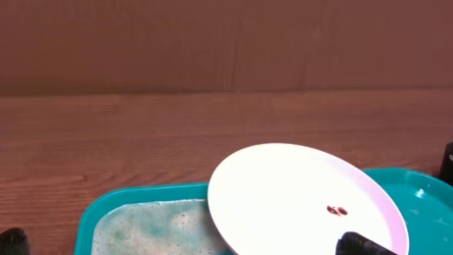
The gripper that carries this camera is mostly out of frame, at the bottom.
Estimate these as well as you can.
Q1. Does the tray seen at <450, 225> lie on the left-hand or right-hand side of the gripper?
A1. Right.

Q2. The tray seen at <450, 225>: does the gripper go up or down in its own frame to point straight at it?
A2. Down.

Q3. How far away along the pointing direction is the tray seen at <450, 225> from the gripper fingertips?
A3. 183 millimetres.

